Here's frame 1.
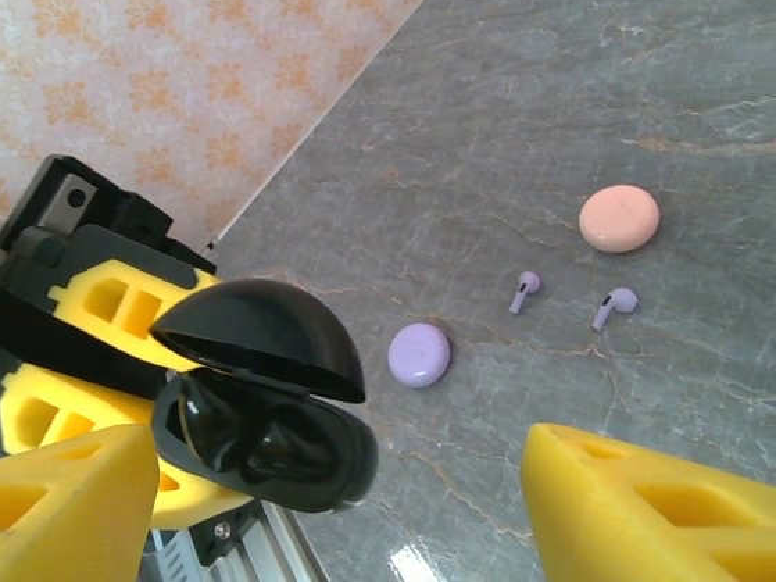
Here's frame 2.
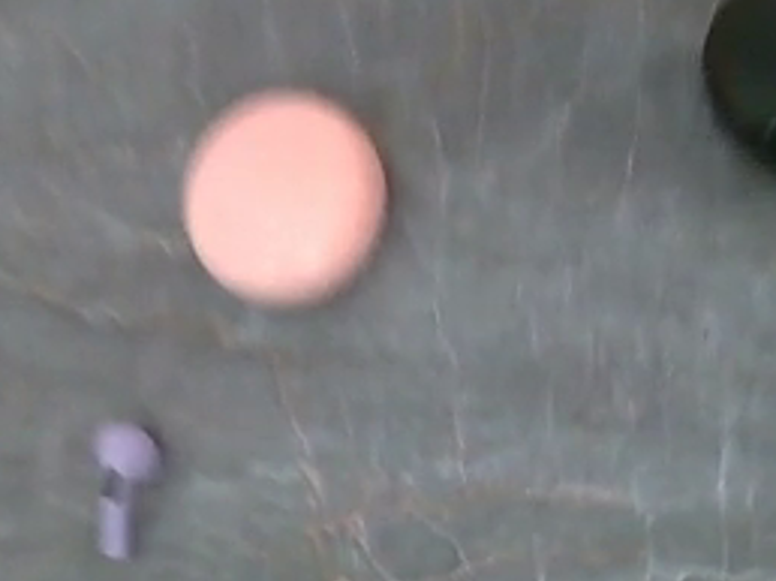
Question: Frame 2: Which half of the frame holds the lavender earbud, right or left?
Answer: Left

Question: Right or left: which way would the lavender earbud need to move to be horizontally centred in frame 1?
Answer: Left

